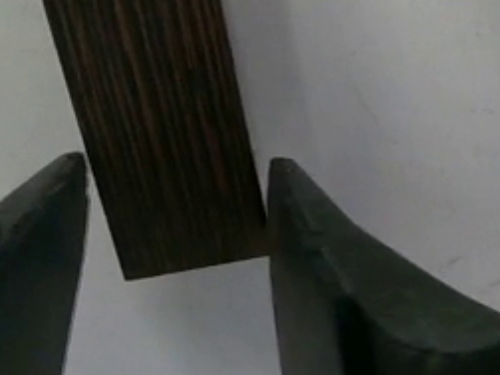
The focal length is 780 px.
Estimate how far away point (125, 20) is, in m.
0.13
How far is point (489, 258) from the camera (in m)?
0.18
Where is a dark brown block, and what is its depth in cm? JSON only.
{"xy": [131, 10], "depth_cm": 13.1}
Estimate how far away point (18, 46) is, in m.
0.16
